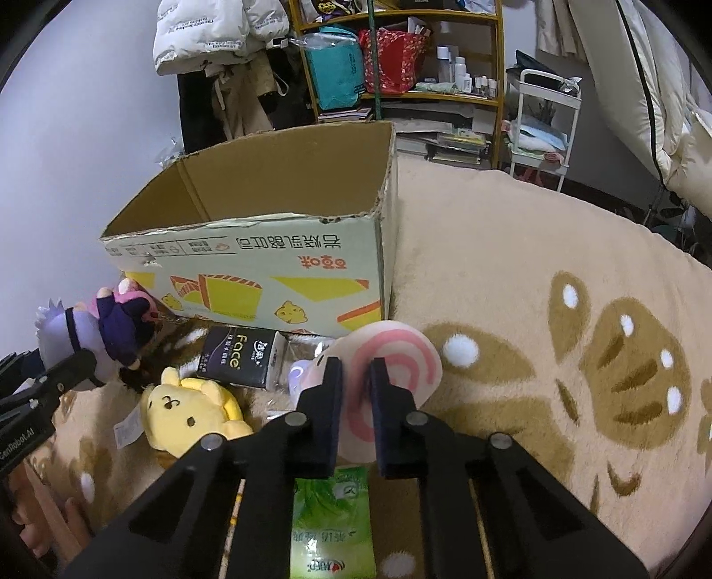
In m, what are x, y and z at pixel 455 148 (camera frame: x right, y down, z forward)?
(0.368, -0.543, 0.860)

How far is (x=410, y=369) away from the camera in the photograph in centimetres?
12.9

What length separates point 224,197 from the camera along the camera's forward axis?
11.30 inches

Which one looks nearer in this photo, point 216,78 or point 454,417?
point 454,417

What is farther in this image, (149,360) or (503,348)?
(149,360)

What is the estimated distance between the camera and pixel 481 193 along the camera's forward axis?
12.42 inches

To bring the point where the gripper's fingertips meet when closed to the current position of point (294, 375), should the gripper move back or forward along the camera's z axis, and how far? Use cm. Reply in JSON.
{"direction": "forward", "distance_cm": 5.8}

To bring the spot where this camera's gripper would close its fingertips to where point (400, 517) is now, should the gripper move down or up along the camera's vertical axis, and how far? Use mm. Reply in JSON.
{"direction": "down", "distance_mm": 100}

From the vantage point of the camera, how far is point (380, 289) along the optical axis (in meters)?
0.152

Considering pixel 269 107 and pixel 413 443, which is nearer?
pixel 413 443

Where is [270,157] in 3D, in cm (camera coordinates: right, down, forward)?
(-8.4, -13.8, 24.0)

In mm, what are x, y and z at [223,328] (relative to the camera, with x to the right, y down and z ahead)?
(-108, 26, 207)

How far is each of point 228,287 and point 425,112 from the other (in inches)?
38.96

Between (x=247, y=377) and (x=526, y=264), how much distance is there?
266 mm

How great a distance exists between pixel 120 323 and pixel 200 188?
200 millimetres

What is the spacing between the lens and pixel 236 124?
845 mm

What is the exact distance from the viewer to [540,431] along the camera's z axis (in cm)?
14.1

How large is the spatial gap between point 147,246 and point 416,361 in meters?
0.190

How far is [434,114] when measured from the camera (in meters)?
0.821

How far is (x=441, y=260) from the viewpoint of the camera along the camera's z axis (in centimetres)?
24.8

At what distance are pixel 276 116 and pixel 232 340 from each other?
41.82 inches

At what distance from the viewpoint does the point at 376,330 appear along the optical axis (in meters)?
0.134

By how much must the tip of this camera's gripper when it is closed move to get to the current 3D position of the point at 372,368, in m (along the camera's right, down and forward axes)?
(0.006, -0.006, -0.017)

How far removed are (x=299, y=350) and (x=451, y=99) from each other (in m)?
0.948

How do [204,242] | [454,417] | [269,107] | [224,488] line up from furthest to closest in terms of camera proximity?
[269,107] → [454,417] → [204,242] → [224,488]

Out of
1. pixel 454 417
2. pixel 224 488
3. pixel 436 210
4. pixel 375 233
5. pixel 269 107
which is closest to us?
pixel 224 488

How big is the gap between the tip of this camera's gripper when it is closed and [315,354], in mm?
78
